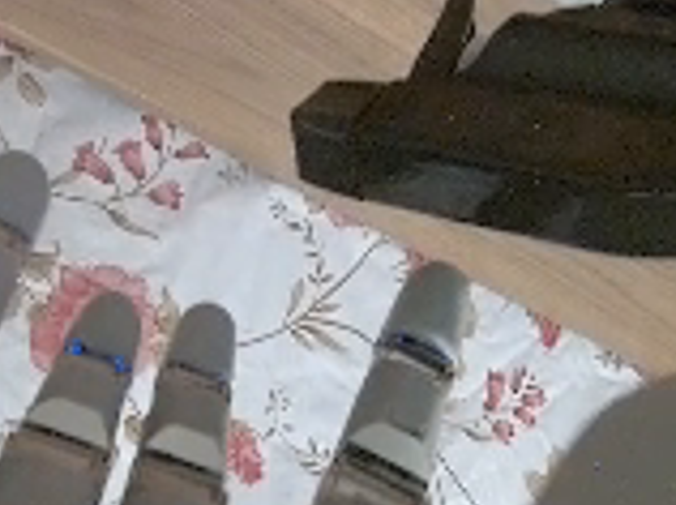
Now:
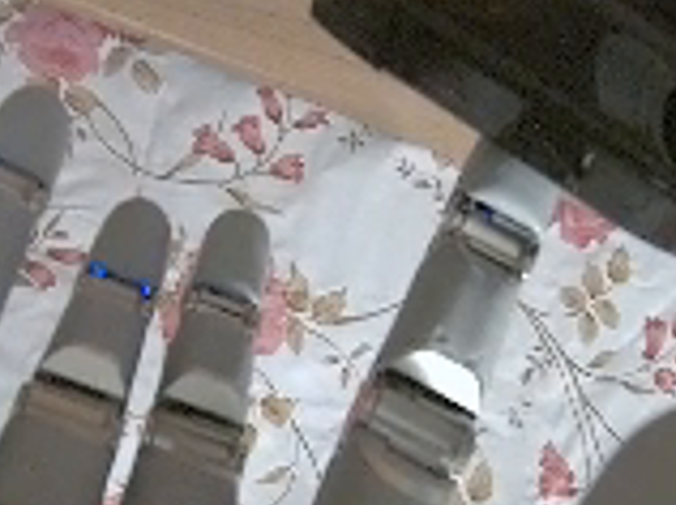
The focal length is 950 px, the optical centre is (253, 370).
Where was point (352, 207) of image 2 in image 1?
[227, 241]
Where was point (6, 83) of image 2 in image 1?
out of view
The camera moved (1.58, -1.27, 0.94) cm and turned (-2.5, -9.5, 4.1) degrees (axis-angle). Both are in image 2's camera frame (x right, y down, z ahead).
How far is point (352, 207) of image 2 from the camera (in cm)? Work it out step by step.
Match in image 1: (227, 241)
Lens distortion: small, but non-square pixels can throw off triangulation
Depth ≈ 62.7 cm
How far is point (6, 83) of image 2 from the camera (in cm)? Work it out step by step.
Match in image 1: out of view, so can't triangulate
Depth ≈ 60.0 cm
